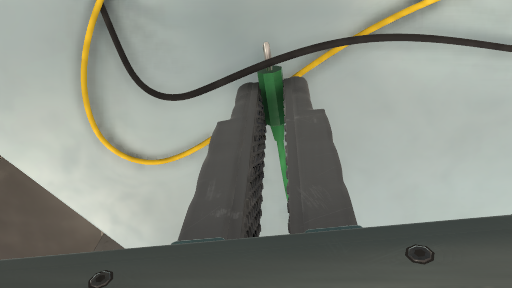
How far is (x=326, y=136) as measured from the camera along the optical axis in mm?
137

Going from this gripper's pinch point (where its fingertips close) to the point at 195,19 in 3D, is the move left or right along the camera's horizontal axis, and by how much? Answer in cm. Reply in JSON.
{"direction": "left", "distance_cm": 4.6}

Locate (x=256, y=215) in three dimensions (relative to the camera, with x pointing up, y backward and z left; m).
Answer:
(-0.023, -0.132, 0.000)

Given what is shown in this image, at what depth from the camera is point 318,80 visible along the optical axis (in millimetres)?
254

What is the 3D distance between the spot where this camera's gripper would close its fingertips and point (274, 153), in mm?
78

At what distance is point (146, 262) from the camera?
79mm

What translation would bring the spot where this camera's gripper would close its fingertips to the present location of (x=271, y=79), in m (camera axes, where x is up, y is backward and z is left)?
(0.009, 0.017, 0.002)

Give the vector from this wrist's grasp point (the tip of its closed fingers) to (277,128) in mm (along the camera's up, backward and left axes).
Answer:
(-14, 2, -1)

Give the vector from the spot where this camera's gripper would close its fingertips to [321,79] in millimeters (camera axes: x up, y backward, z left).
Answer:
(19, -47, -32)

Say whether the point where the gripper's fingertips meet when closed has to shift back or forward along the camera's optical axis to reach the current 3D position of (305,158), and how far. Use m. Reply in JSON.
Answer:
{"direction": "back", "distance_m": 0.082}

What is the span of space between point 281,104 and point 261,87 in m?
0.013

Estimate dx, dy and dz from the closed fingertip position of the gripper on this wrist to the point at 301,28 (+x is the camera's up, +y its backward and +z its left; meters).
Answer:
(0.047, -0.033, -0.018)

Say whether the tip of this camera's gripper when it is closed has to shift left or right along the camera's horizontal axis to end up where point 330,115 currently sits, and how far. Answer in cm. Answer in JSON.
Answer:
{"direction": "right", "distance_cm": 3.9}

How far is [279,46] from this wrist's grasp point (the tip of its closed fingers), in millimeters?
54

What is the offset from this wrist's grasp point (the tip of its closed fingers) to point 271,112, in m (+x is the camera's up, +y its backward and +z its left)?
(-0.006, 0.008, 0.002)

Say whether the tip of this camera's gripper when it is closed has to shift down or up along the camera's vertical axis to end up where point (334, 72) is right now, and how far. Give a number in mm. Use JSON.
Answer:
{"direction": "up", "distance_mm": 23}

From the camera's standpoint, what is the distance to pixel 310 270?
7.0 centimetres

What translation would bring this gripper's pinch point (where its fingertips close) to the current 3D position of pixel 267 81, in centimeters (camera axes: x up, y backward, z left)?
(0.8, 1.6, 0.4)

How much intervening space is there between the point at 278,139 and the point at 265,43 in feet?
0.163
